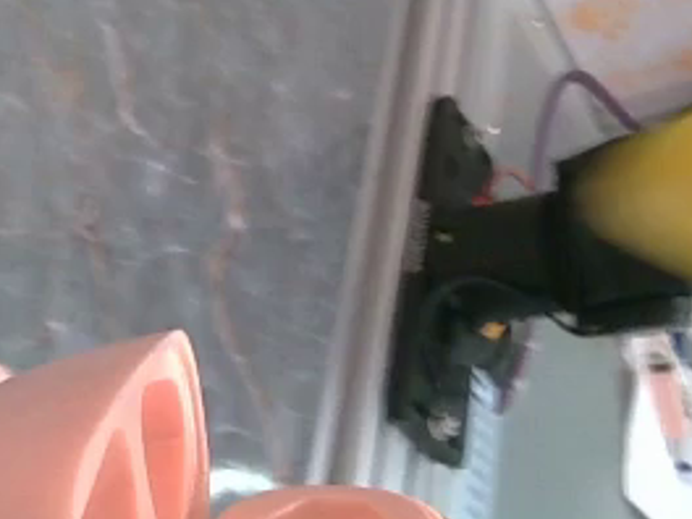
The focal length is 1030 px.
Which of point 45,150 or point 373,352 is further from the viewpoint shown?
point 373,352

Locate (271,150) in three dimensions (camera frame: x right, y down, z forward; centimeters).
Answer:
(-3.1, -4.4, 42.2)

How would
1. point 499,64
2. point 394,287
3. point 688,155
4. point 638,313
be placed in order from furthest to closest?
point 499,64, point 394,287, point 638,313, point 688,155

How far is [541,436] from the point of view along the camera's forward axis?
0.63 meters

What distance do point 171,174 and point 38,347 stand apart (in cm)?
9.2

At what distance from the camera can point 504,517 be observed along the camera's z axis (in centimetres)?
56.4

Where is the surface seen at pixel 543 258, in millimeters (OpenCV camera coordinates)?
(91, 0, 481)

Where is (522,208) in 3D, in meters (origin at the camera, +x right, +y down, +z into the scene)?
(0.085, -0.024, 0.499)

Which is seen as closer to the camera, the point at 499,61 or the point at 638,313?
the point at 638,313

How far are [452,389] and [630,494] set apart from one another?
0.31 meters

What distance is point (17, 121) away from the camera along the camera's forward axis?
302 mm

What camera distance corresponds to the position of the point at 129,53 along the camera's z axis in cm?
35.3

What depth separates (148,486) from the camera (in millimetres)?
78

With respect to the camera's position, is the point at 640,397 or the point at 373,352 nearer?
the point at 373,352

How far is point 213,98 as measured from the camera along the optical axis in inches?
15.43

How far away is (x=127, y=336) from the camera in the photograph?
1.076 feet

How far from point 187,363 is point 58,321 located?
22.5 cm

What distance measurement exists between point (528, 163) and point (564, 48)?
6.44 inches

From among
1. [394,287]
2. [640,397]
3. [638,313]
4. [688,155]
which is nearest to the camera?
[688,155]

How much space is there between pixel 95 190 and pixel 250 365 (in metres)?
0.10

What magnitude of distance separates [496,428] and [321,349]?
0.18 meters

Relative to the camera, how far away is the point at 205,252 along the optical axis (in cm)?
37.2

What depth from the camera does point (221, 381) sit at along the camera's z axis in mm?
367
